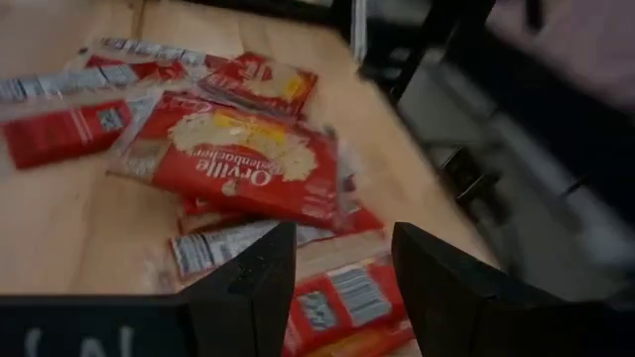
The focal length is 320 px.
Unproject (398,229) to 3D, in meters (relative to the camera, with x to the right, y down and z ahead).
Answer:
(0.024, 0.015, 0.099)

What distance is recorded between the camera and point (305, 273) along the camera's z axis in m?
0.21

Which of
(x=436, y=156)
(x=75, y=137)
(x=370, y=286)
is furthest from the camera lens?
(x=436, y=156)

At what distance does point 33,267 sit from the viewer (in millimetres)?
205

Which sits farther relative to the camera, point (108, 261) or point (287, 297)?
point (108, 261)

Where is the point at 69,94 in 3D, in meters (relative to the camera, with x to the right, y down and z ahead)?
(-0.231, -0.080, 0.294)

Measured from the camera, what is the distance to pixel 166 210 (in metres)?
0.26

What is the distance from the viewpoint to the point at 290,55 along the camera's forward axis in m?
0.53

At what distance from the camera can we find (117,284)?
0.691ft

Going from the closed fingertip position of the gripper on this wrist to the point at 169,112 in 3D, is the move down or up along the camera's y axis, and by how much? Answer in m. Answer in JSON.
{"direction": "up", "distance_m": 0.079}

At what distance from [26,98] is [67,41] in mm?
171

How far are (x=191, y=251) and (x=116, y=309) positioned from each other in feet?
0.67

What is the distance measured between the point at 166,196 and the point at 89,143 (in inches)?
3.05

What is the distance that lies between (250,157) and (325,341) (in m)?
0.15

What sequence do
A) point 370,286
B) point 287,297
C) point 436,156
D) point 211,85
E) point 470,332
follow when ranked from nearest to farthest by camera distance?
point 470,332 → point 287,297 → point 370,286 → point 211,85 → point 436,156

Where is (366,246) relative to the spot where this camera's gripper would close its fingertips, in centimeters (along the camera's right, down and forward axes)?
(2.5, 3.0, 13.1)

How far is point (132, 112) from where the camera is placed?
0.963 ft

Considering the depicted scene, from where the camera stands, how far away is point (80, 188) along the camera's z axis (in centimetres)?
25.4

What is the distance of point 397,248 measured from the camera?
97mm

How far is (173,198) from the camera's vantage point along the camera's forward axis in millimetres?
269

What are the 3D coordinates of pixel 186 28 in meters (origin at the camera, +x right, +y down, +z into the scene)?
(-0.211, -0.242, 0.503)

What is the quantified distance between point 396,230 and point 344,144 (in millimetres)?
290

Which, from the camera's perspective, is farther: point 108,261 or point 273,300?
point 108,261

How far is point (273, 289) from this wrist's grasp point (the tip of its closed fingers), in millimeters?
44

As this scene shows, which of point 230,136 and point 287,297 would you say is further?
point 230,136

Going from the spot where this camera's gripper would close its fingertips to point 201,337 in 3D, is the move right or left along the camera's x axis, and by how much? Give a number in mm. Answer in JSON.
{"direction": "left", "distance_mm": 24}

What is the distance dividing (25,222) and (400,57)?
75.2 centimetres
